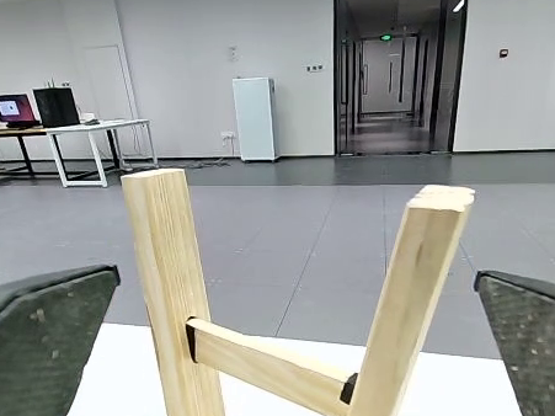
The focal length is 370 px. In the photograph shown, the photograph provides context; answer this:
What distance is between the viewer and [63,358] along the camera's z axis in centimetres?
7.5

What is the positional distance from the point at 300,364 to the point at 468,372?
10.49 inches

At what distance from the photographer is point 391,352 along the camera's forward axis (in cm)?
13.4

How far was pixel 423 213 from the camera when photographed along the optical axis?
4.58 inches

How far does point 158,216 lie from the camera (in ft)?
0.64

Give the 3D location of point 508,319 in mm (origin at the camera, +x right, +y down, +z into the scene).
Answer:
(51, 24, 77)

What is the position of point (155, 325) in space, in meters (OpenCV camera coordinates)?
(-0.068, 0.066, 0.207)

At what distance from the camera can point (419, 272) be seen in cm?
12.2

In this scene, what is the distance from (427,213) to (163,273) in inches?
5.49

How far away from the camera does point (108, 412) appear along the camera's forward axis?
350mm

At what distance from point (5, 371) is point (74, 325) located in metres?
0.02

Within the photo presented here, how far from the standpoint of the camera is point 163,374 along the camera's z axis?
0.22 meters

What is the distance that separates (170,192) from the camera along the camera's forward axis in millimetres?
202

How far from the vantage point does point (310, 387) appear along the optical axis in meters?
0.18

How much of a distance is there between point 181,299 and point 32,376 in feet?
0.48

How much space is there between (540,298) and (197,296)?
183 millimetres

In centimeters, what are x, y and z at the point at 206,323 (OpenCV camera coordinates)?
(-4.2, 6.7, 21.5)
